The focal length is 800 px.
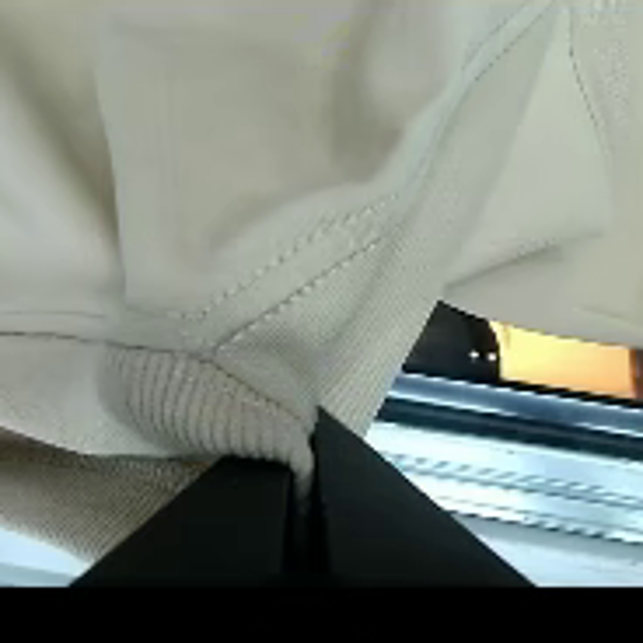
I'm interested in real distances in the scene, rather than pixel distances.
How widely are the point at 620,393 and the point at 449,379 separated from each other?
73mm

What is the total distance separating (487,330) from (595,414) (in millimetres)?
61

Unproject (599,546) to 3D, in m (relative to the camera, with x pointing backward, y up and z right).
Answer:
(-0.369, -0.103, 0.127)

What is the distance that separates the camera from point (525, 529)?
14.59 inches

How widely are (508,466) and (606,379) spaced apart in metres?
0.058

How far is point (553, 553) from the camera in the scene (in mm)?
372

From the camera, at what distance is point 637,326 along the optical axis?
1.101ft

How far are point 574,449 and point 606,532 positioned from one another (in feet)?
0.142

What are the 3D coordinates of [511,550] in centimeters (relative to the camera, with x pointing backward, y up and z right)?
(-37.3, -10.7, 8.8)

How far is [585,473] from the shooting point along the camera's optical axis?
14.23 inches

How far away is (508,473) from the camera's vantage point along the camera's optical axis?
1.198 ft

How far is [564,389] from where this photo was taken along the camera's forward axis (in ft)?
1.156

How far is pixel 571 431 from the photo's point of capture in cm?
35.7

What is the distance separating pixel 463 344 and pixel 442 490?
0.235 feet

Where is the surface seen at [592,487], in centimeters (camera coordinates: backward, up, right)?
(-36.2, -7.5, 12.1)

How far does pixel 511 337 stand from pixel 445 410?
0.044m

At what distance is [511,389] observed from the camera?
0.355 m

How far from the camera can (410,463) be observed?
0.368 meters
